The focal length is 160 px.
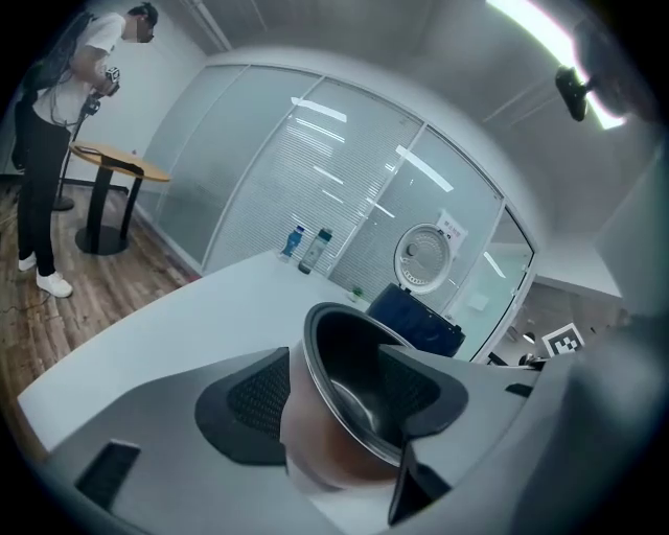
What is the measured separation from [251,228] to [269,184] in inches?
15.87

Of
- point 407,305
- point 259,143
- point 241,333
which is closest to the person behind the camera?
point 241,333

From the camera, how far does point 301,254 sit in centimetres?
126.8

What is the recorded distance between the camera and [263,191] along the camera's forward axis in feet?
3.93

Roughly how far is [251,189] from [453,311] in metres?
2.94

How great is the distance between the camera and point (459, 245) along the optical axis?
1.18 metres

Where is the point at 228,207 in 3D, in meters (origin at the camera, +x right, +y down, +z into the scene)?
(-0.942, -0.568, 1.228)

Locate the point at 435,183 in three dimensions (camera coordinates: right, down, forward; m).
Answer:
(0.874, -0.742, 1.116)

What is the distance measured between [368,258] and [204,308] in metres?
1.15

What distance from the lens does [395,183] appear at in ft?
3.74

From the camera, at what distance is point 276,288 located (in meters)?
0.49

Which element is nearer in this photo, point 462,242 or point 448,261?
point 448,261

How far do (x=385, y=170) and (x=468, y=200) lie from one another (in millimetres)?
833

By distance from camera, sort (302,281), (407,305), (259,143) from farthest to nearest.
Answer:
1. (259,143)
2. (302,281)
3. (407,305)

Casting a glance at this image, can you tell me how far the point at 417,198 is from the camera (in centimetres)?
114.9

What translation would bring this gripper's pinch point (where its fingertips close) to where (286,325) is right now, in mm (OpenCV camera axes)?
(-118, 80, 251)

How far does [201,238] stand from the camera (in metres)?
1.29

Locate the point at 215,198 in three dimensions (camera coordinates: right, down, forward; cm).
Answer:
(-109.8, -67.9, 121.7)

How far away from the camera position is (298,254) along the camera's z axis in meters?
1.27

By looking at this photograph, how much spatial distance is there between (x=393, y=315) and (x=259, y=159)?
1.55 metres

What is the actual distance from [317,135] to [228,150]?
0.86 metres

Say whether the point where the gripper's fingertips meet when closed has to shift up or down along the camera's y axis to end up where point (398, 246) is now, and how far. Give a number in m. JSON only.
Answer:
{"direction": "up", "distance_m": 0.136}

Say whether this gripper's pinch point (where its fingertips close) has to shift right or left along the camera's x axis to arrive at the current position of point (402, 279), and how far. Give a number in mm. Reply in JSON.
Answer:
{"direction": "right", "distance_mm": 246}

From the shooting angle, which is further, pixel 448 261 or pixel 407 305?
pixel 448 261

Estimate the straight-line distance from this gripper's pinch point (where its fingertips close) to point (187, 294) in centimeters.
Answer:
32.2

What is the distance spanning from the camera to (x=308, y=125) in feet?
3.56
